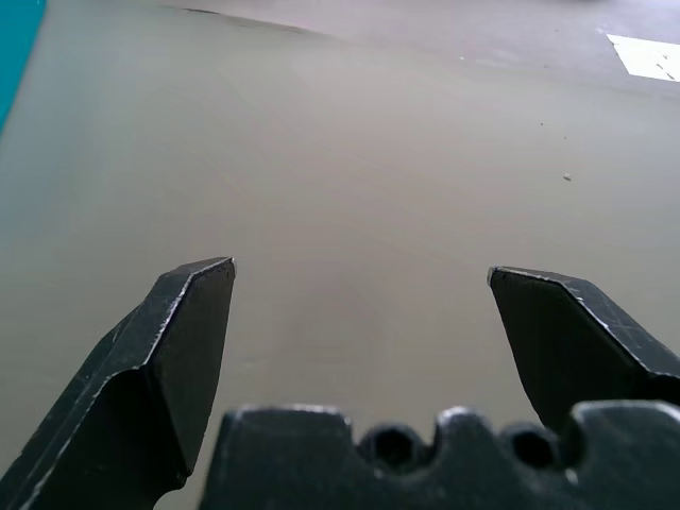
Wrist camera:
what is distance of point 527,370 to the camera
0.087 m

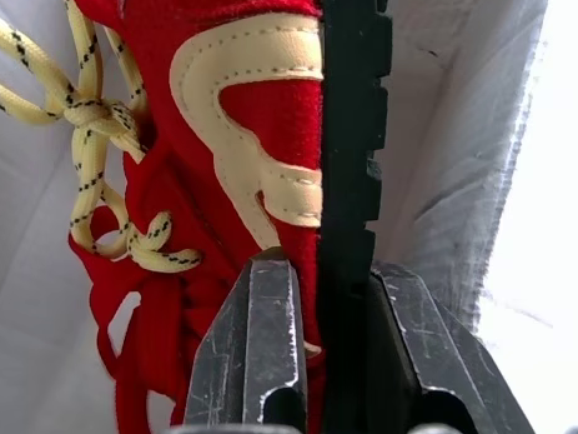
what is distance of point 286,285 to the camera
0.078 m

